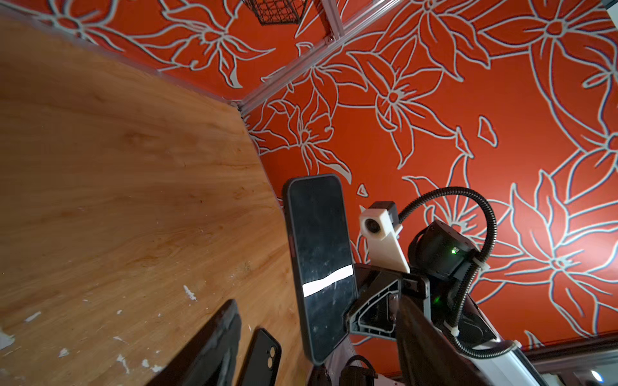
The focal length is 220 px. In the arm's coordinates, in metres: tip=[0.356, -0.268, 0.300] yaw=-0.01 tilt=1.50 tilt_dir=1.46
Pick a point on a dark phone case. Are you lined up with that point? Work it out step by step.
Dark phone case: pixel (262, 373)
Going straight down, the gripper lands: below the picture
Gap right in the picture ~ 0.277 m
Gap up in the picture ~ 0.102 m
Picture right, in the arm's axes = (cos(yaw), sin(yaw)) = (cos(-0.01), sin(-0.01)) = (1.000, -0.010)
Picture up, in the arm's axes = (-sin(yaw), cos(yaw)) = (0.010, 1.000)
Move = gap right * picture right + gap up * picture up = 0.277 * (1.000, -0.010) + 0.102 * (0.010, 1.000) = (0.278, 0.099) m
New position = tip + move = (0.356, -0.268) + (0.278, 0.099) = (0.634, -0.169) m
Length of the move = sqrt(0.278**2 + 0.099**2) = 0.295 m
Lined up (within 0.02 m)? 0.295 >= 0.02, so no
